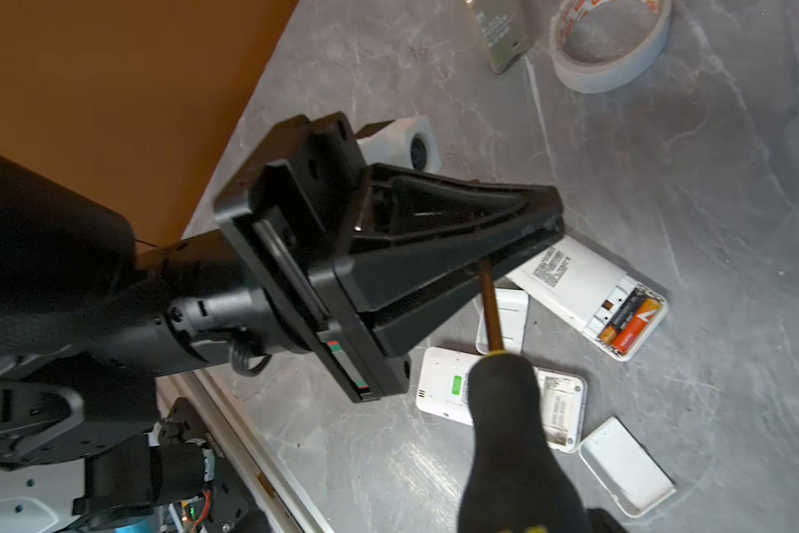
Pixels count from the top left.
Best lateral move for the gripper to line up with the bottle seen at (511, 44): right.
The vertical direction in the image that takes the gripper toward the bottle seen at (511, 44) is up.
